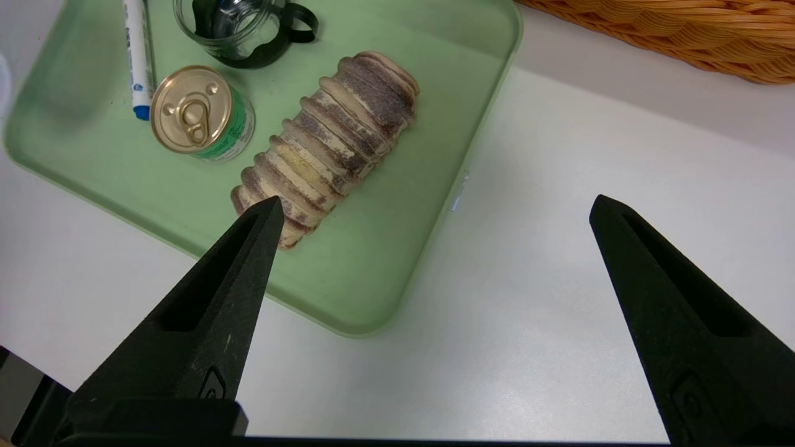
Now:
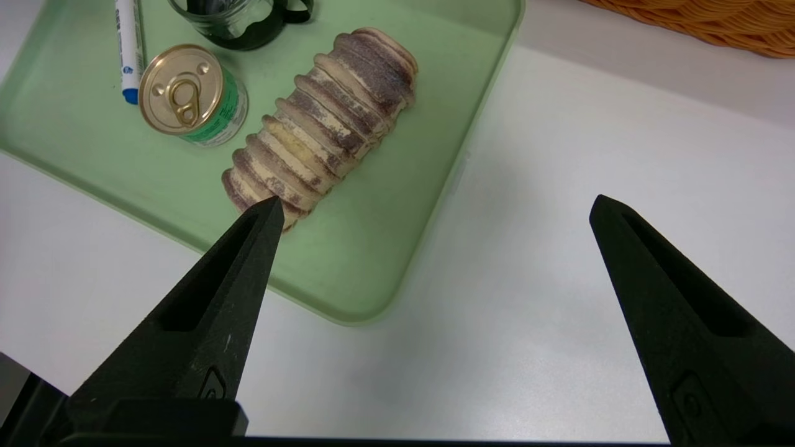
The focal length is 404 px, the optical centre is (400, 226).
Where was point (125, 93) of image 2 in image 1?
[136, 110]
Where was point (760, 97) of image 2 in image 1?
[747, 122]
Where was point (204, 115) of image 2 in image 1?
[213, 135]
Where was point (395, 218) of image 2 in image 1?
[397, 234]
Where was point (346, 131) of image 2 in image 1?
[350, 153]
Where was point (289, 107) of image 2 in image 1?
[296, 129]
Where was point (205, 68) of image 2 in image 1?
[214, 89]
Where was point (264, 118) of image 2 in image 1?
[272, 138]
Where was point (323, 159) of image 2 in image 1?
[328, 179]
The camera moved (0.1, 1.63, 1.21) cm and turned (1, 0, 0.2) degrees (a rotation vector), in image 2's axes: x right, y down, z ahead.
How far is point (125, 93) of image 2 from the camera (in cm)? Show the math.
Same point in image 1: (136, 110)
Lens distortion: small
With the camera's turn undone = (136, 110) rotated by (-1, 0, -0.2) degrees = (137, 119)
Shift in y = 119 - 93 = 26 px
Pixels from centre = 119 - 226 = -107 px
Depth = (focal length × move down - pixels from centre × move ahead) / shift = (404 × 1.63 - (-107) × 1.21) / 26 = (658.52 - (-129.47)) / 26 = 787.99 / 26 = 30.3 cm
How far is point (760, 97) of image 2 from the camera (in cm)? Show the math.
Same point in image 1: (747, 122)
Lens distortion: small
With the camera's turn undone = (747, 122) rotated by (-1, 0, -0.2) degrees = (745, 128)
Shift in y = 128 - 97 = 31 px
Pixels from centre = 128 - 226 = -98 px
Depth = (focal length × move down - pixels from centre × move ahead) / shift = (404 × 1.63 - (-98) × 1.21) / 31 = (658.52 - (-118.58)) / 31 = 777.1 / 31 = 25.1 cm
